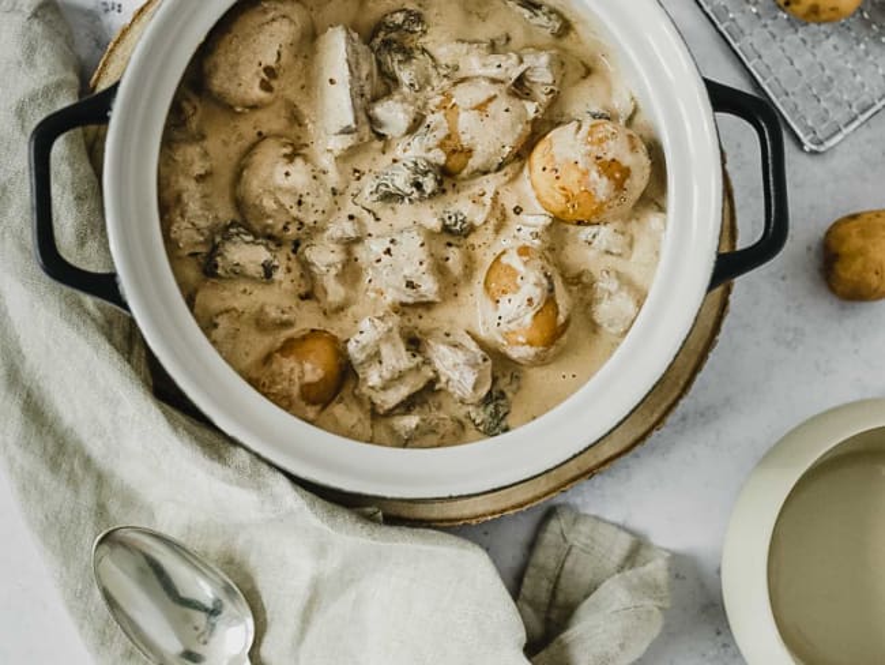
From the lens, the pot's side handle @ <44, 196> is about 27 inches away.
The small yellow potato @ <590, 171> is at a depth of 29 inches.
From the small yellow potato @ <590, 171> to the pot's side handle @ <44, 196> it is 9 inches.
Measured in 3D, the distance from the surface at <867, 19> to the surface at <198, 545> is 16 inches.
Seen from the camera, the surface at <867, 19> lies at a depth of 33 inches.
The surface at <128, 545> has a depth from the camera of 30 inches.
